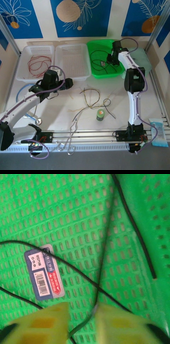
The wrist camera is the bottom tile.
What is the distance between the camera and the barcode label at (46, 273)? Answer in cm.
14.1 cm
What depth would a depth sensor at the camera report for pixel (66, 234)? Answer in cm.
13.3 cm
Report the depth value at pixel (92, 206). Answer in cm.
12.5 cm
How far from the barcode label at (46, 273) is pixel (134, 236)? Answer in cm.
9.1 cm
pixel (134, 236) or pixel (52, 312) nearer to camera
pixel (52, 312)
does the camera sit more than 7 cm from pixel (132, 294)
yes
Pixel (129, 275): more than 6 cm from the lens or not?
yes
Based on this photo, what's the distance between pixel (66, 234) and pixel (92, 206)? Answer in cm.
3.5 cm
